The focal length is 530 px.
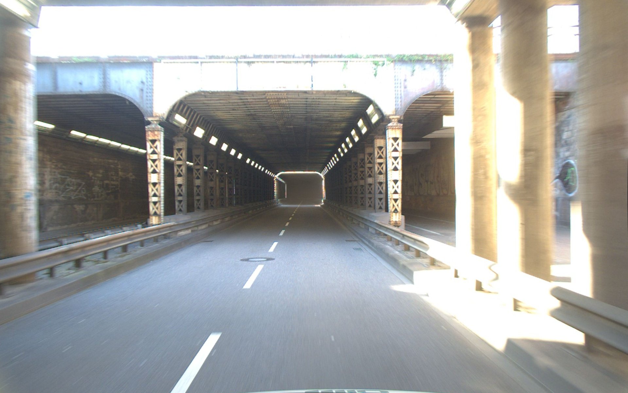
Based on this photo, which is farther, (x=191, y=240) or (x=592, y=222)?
(x=191, y=240)

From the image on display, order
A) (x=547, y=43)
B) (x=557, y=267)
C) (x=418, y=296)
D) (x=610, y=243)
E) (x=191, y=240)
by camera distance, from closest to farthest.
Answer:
(x=610, y=243), (x=557, y=267), (x=547, y=43), (x=418, y=296), (x=191, y=240)

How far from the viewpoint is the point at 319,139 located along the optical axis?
3199cm

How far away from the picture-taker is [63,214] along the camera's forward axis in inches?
922

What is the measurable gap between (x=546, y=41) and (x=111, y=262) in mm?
9404

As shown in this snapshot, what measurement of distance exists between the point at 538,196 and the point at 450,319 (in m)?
1.86

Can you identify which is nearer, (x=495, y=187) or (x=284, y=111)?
(x=495, y=187)

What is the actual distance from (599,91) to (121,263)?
9.91 meters

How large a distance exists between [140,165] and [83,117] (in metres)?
13.8

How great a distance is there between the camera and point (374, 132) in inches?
848

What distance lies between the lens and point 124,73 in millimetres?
17211

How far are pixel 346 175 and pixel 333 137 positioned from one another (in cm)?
721

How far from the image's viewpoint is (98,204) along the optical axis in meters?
27.5

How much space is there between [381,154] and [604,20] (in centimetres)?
1590

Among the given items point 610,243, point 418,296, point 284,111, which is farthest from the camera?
point 284,111

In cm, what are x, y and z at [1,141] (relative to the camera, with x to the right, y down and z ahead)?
(-510, -79, 848)

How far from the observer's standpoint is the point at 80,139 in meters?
24.8

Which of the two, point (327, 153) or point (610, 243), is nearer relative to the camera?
point (610, 243)

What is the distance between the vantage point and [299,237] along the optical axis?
65.2 feet

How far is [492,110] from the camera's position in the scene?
8688 mm

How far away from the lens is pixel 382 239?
16107 millimetres

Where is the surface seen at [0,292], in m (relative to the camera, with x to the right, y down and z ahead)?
(-4.91, 1.45, 8.13)

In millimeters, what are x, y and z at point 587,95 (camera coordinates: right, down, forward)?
(2501, -867, 4915)
